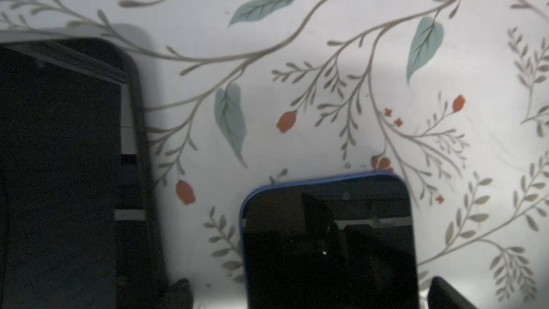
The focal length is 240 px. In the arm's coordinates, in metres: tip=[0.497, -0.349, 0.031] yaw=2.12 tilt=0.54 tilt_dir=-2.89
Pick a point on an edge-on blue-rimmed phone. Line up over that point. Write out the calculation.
Edge-on blue-rimmed phone: at (326, 232)
Going straight down, the gripper lands at: (304, 281)
Gap right in the picture ~ 0.010 m
Gap up in the picture ~ 0.020 m
Picture right, in the arm's axes = (cos(yaw), sin(yaw)) = (cos(2.12), sin(2.12)) = (-0.522, 0.853)
Picture up, in the arm's axes = (-sin(yaw), cos(yaw)) = (-0.853, -0.522)
Move = gap right * picture right + gap up * picture up = 0.010 * (-0.522, 0.853) + 0.020 * (-0.853, -0.522) = (-0.022, -0.002) m
Target = tip + move = (0.497, -0.349) + (-0.022, -0.002) = (0.475, -0.351) m
Distance to move = sqrt((-0.022)**2 + (-0.002)**2) = 0.022 m
Lined up before the move (within 0.02 m)? 0.022 >= 0.02, so no
